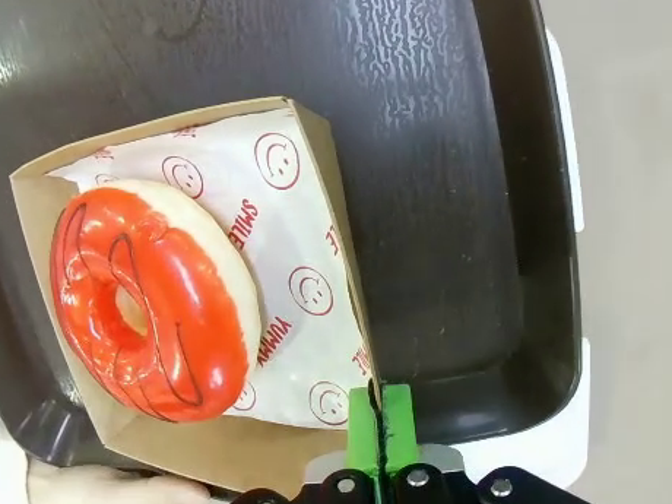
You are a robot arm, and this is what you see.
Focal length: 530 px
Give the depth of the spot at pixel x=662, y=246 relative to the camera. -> 41.6 cm
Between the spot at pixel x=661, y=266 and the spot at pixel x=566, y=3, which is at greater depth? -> the spot at pixel x=661, y=266
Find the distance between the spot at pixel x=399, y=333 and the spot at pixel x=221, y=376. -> 10.4 cm
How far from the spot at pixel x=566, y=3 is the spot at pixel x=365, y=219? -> 28.4 cm
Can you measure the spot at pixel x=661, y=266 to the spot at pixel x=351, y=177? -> 35.4 cm
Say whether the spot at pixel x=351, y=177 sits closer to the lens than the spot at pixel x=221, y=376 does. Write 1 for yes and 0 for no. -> 0
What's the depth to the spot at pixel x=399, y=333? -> 24.5 cm
